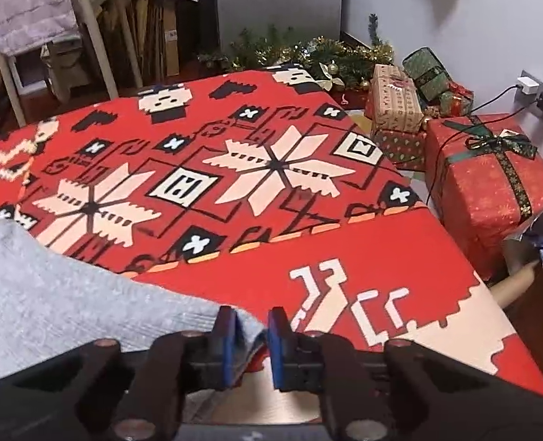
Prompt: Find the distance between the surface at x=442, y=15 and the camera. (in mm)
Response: 1011

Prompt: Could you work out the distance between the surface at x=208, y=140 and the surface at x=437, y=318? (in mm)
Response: 202

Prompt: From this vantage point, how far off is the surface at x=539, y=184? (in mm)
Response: 635

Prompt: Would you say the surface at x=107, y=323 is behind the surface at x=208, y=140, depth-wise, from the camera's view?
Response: no

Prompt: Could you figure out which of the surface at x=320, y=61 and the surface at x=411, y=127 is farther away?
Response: surface at x=320, y=61

